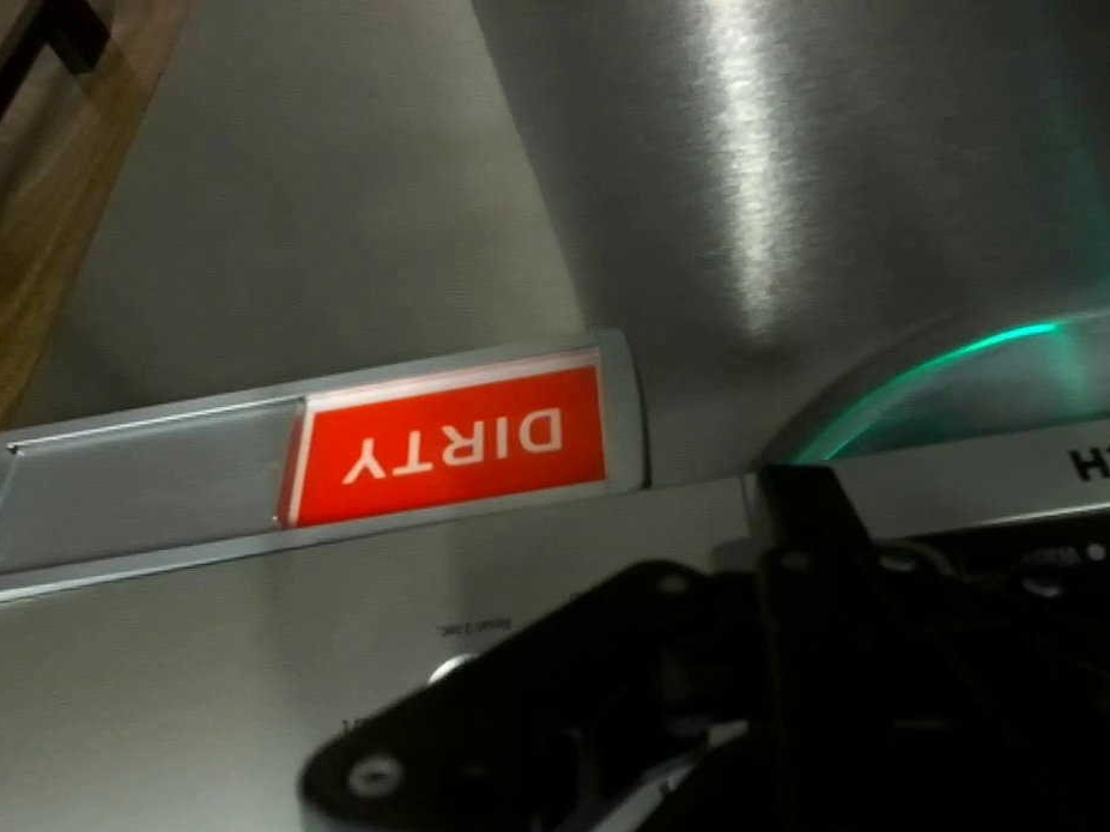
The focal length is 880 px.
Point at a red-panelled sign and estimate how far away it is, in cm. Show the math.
Pixel: (465, 435)
Opposite edges: (289, 462), (601, 415)
Apparent size = sqrt((601 - 289)^2 + (462 - 415)^2) = 316 px
Physical size: about 7.9 cm
Depth = focal length * physical size / apparent size = 880 * 7.9 / 316 = 22.0 cm
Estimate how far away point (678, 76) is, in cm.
30.3
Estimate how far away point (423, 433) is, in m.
0.219
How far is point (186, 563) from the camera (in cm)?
20.2
